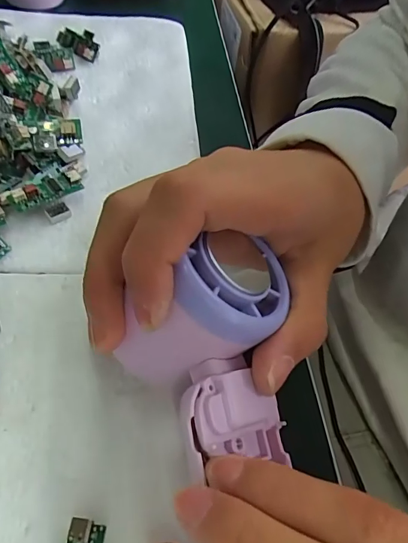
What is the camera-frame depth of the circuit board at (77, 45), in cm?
32.0
